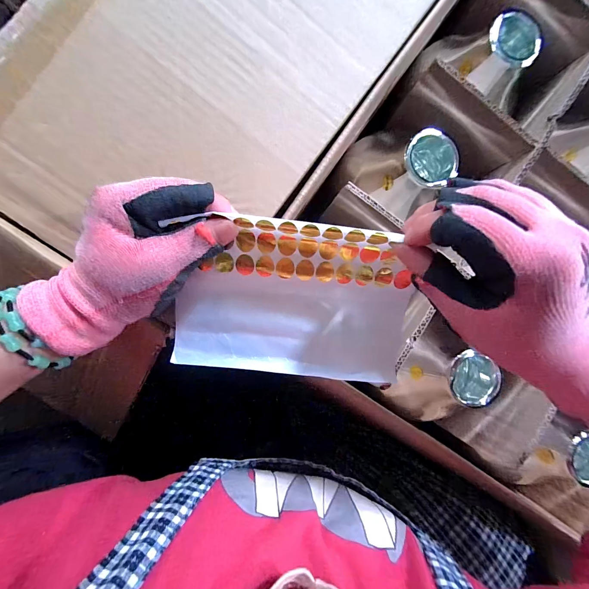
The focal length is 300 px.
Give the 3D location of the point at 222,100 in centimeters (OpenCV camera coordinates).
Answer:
(-5.4, -14.6, 22.5)

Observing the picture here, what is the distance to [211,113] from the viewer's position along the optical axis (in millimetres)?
224

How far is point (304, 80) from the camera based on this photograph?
0.777ft

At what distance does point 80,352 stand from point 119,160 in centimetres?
13.8

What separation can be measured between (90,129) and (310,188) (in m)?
0.16

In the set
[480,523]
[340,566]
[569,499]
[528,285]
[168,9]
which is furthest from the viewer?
[569,499]

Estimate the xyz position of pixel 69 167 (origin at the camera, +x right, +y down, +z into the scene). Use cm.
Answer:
(-16.0, -9.0, 21.3)

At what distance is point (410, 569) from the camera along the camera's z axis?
7.80 inches

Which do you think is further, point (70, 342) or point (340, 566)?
point (340, 566)

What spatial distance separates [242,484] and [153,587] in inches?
3.40

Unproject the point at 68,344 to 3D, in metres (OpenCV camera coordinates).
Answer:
(-0.130, 0.029, 0.172)

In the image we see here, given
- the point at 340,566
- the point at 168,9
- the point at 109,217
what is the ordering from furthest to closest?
the point at 168,9, the point at 340,566, the point at 109,217

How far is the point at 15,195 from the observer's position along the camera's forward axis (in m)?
0.21

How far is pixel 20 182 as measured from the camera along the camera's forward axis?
209 millimetres

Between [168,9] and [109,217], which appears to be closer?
[109,217]

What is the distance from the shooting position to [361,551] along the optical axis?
0.21m

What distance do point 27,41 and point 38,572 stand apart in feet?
1.07

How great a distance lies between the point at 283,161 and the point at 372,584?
11.68 inches

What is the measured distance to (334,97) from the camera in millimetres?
240

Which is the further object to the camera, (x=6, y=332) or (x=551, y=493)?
(x=551, y=493)

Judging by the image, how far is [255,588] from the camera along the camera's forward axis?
0.570ft

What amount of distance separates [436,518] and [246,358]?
0.27 meters

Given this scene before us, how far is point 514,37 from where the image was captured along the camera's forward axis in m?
0.29
